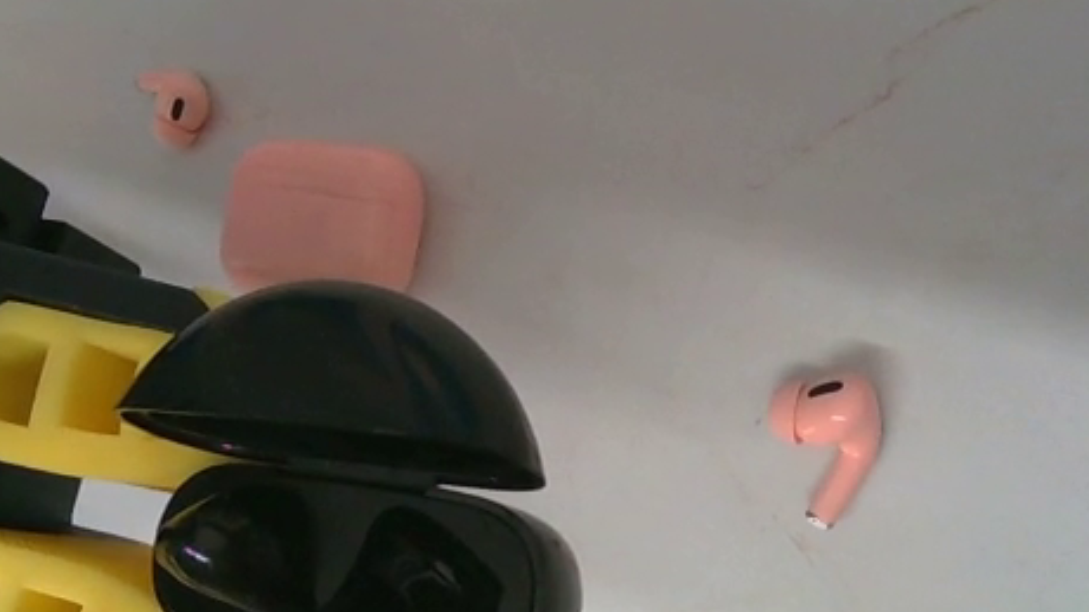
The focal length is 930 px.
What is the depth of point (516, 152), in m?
0.235
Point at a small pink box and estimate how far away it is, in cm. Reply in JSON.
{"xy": [317, 211], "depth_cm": 24.1}
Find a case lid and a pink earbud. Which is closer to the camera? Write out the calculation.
Case lid: at (312, 374), depth ~ 8.2 cm
Pink earbud: at (832, 409), depth ~ 18.6 cm
Depths: 8.2 < 18.6
Closer to the camera: case lid
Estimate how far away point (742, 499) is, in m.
0.207
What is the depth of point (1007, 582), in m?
0.182
